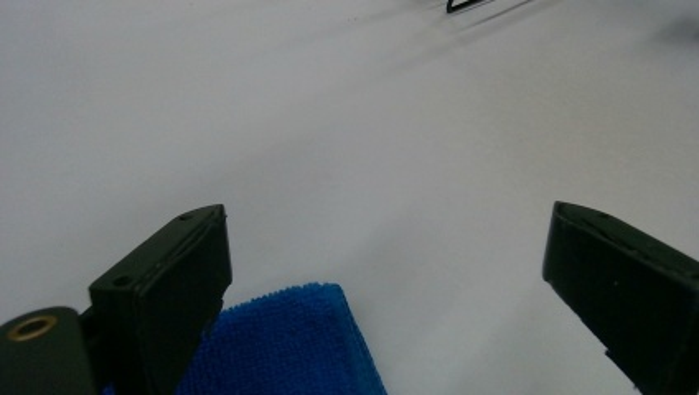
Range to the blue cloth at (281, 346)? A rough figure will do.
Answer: 13 centimetres
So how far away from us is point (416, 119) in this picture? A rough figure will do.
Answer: 22 centimetres
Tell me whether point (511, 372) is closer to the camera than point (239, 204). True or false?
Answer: true
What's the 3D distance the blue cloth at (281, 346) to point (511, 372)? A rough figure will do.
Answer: 9 centimetres
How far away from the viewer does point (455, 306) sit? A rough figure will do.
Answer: 15 centimetres
